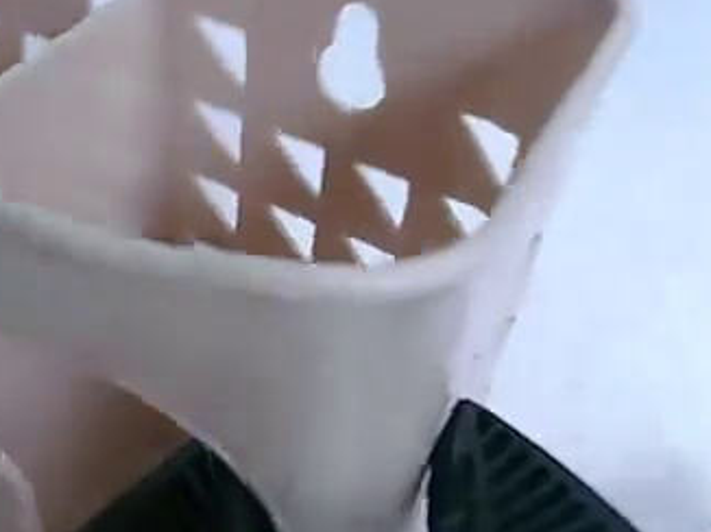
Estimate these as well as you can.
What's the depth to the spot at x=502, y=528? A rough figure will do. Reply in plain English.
The z-distance from the camera to the spot at x=502, y=528 is 11 cm.
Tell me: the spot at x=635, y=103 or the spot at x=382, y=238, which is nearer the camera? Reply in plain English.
Between the spot at x=635, y=103 and the spot at x=382, y=238, the lens is nearest to the spot at x=382, y=238.
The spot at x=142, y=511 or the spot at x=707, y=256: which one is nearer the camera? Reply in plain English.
In the comparison between the spot at x=142, y=511 and the spot at x=707, y=256, the closer to the camera is the spot at x=142, y=511.
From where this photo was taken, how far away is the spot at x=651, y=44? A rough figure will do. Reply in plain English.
The distance from the camera to the spot at x=651, y=44 comes out to 34 cm.
